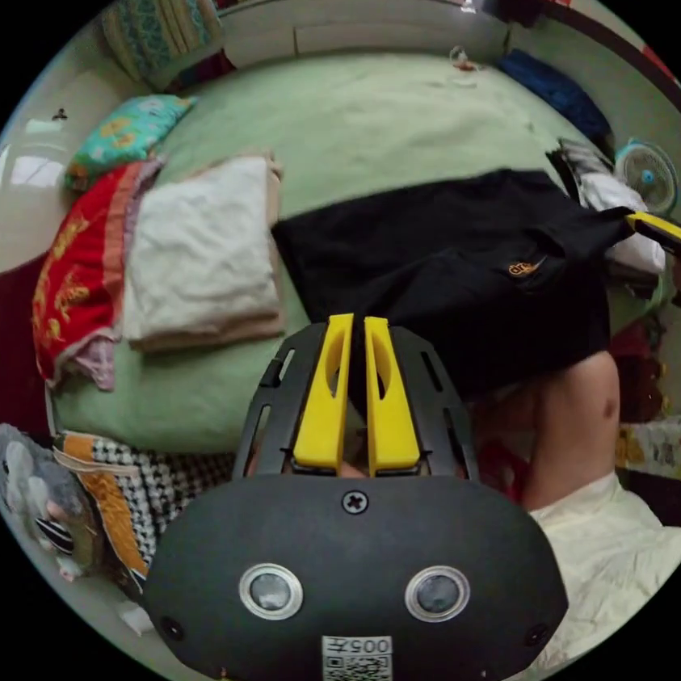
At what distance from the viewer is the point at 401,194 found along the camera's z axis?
1.188 ft

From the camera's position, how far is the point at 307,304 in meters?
0.328

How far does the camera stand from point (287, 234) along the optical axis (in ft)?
1.148

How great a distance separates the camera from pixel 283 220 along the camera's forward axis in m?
0.356
